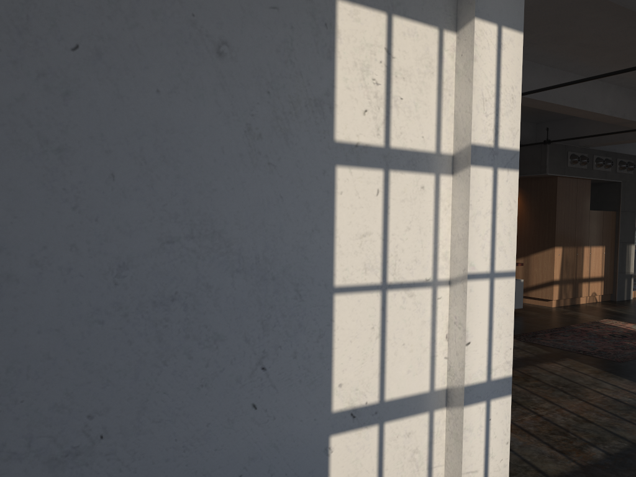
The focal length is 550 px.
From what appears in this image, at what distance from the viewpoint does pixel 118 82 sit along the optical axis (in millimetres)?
2087

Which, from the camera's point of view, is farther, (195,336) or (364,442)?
(364,442)

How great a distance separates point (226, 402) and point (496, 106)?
2.11m

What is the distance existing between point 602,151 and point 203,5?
11528mm

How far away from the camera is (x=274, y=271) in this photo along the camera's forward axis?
2.50 meters

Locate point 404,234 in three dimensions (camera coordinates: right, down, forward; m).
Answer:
(0.33, -0.09, 2.92)

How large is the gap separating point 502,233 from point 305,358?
1366 millimetres

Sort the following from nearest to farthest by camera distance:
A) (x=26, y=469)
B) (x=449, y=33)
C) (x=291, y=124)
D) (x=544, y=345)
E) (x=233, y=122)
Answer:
(x=26, y=469), (x=233, y=122), (x=291, y=124), (x=449, y=33), (x=544, y=345)

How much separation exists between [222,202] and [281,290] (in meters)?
0.49

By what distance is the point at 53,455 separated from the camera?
203cm

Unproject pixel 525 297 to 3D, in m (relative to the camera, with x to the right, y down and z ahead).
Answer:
(4.01, 1.03, 12.01)

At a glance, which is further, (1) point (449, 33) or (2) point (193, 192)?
(1) point (449, 33)

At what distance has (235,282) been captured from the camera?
2.40 meters

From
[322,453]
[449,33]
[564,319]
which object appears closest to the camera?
[322,453]

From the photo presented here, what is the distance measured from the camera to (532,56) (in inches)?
291

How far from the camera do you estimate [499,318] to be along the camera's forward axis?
3175mm

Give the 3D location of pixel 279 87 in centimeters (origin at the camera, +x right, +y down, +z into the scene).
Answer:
(-28, -73, 247)

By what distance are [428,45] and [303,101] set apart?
2.83 ft

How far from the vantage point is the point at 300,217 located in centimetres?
256

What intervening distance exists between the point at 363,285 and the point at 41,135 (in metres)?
1.55

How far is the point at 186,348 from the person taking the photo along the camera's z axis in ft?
7.51

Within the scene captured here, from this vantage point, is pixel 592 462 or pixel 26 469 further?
pixel 592 462

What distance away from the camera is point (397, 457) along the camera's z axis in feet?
9.75
